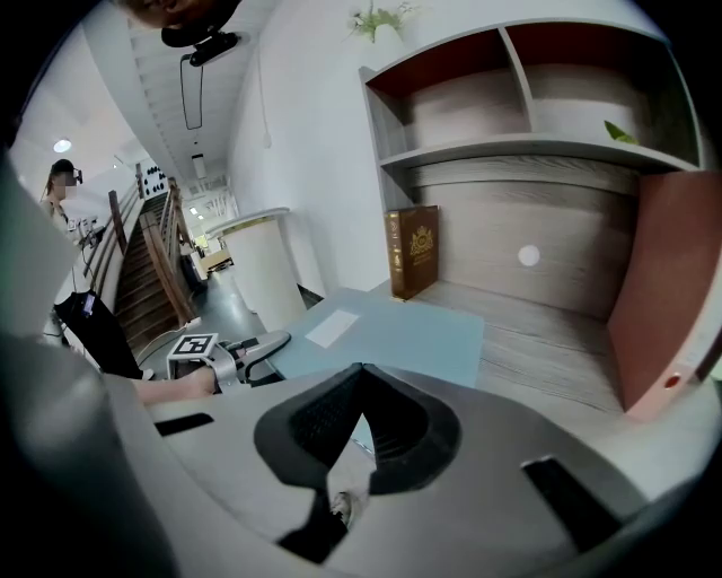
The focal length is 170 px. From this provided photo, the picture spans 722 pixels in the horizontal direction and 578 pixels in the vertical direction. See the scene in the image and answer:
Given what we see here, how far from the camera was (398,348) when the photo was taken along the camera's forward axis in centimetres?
21.7

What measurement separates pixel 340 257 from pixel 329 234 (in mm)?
134

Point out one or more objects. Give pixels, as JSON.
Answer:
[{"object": "light wooden shelf board", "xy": [540, 326]}]

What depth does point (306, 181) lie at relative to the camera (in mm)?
809

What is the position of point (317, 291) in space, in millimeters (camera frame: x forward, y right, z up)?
(1288, -383, -70)

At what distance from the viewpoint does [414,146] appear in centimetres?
36.9

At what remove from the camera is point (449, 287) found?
1.491 feet

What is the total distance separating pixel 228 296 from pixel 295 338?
100.87 inches

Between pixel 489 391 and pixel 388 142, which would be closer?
pixel 489 391

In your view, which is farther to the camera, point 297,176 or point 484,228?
point 297,176

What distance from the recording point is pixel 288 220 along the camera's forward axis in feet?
3.834

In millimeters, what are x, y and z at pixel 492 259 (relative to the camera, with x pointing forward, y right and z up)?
(364, 312, 59)

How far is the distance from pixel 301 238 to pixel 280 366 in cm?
105.7

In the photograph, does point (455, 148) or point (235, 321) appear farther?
point (235, 321)

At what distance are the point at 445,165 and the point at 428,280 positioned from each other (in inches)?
11.83

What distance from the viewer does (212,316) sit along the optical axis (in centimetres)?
160.1

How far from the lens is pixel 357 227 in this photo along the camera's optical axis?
684 millimetres

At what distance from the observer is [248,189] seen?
1.747 metres
